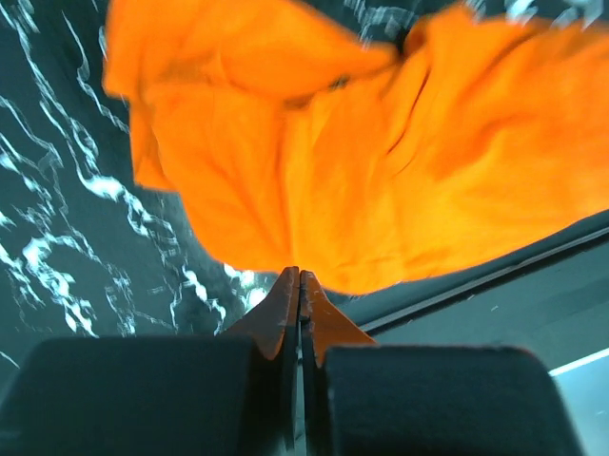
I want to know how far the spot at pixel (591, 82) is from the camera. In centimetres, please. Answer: 26 centimetres
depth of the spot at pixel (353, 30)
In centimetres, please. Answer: 27 centimetres
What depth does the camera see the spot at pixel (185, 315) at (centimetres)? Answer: 33 centimetres
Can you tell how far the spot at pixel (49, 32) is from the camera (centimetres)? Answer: 25 centimetres
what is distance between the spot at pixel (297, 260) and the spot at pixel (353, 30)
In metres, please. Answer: 0.17 metres
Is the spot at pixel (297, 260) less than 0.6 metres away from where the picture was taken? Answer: yes
